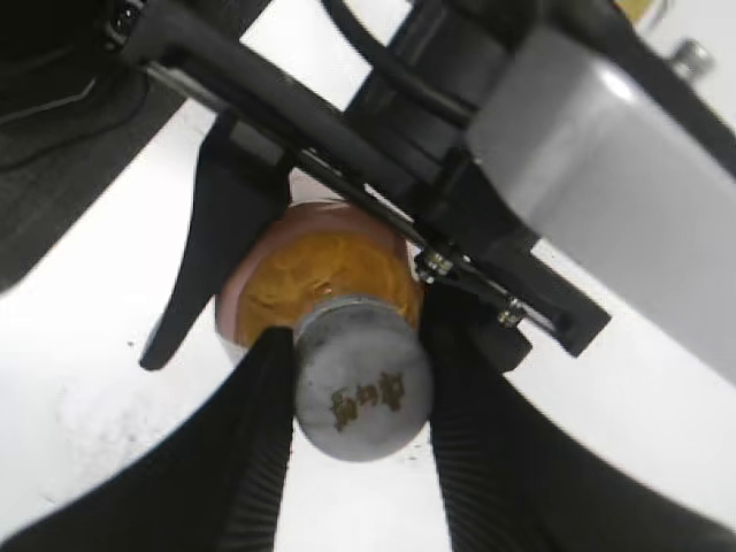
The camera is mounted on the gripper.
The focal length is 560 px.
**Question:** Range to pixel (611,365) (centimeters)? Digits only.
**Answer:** 39.0

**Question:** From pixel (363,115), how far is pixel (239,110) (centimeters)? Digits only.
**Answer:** 3.0

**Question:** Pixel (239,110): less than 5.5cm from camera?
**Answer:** No

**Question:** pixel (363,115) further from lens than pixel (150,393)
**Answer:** No

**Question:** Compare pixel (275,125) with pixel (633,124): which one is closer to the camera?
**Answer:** pixel (633,124)

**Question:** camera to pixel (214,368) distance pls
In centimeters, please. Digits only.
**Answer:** 33.6

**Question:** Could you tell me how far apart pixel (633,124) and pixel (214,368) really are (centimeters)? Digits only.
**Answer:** 30.5

